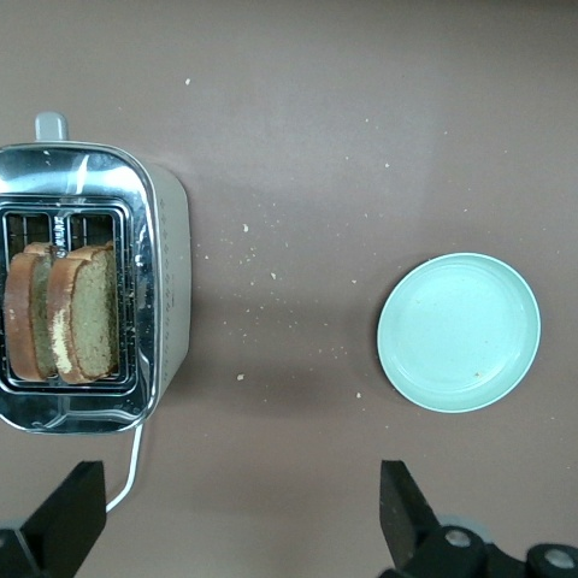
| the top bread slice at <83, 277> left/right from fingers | left by 13.2cm |
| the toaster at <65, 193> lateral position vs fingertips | left by 15.5cm |
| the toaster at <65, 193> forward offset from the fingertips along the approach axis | 21.6cm |
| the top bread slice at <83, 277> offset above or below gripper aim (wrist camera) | up by 5.8cm |
